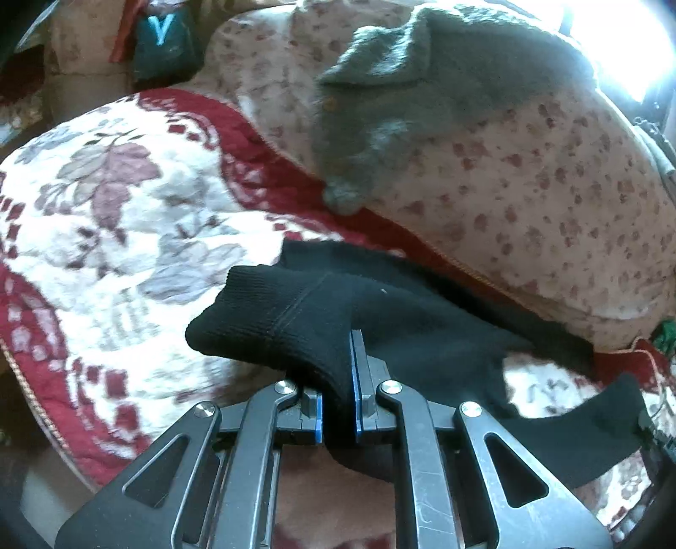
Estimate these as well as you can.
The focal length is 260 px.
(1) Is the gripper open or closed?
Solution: The gripper is nearly closed, with dark fabric pinched between its jaws.
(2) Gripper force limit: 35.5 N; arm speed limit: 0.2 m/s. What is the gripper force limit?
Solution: The gripper force limit is 35.5 N.
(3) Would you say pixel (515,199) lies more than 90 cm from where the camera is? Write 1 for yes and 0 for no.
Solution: 0
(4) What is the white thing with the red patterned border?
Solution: It is a floral cover spread over the seat.
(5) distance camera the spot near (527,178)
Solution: 35.5 cm
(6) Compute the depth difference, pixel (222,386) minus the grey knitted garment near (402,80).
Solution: -15.3 cm
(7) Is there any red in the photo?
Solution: Yes, there is red in the photo.
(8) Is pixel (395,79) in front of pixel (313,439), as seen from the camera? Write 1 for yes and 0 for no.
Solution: 0
